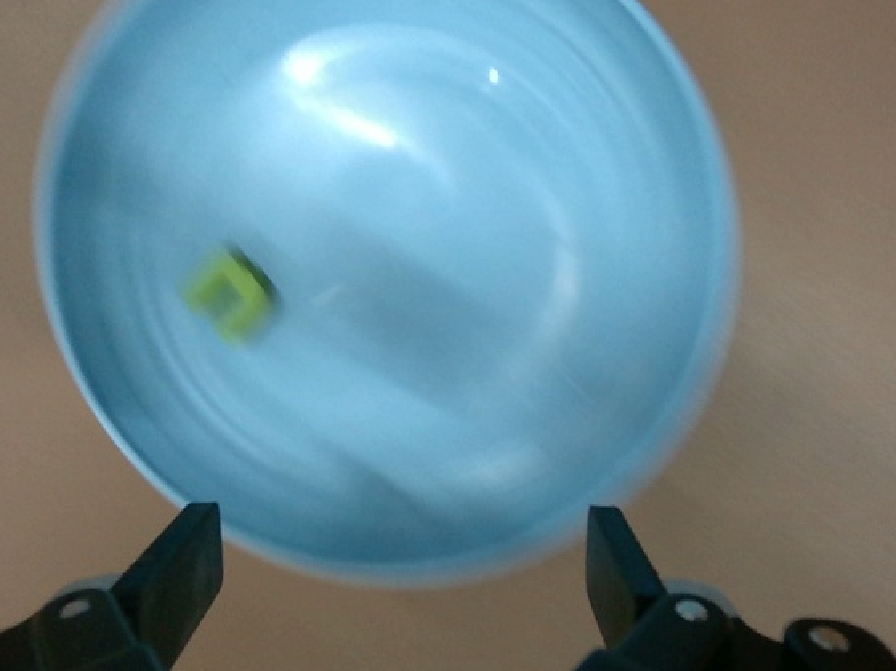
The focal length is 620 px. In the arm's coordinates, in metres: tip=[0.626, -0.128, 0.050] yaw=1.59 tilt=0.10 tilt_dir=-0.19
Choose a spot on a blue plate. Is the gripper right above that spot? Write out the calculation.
Blue plate: at (385, 204)
Going straight down, the gripper lands at: (414, 466)
Error right in the picture ≈ -0.006 m
Error up in the picture ≈ 0.087 m
Picture right, in the arm's axes = (cos(yaw), sin(yaw)) = (cos(1.59), sin(1.59)) = (-0.019, 1.000)
Picture up, in the arm's axes = (-sin(yaw), cos(yaw)) = (-1.000, -0.019)
Move = error right * picture right + error up * picture up = -0.006 * (-0.019, 1.000) + 0.087 * (-1.000, -0.019) = (-0.087, -0.008) m
Target = tip + move = (0.626, -0.128) + (-0.087, -0.008) = (0.539, -0.136) m
Distance to move = sqrt((-0.087)^2 + (-0.008)^2) = 0.087 m
Lined up (within 0.02 m)? 0.087 >= 0.02, so no
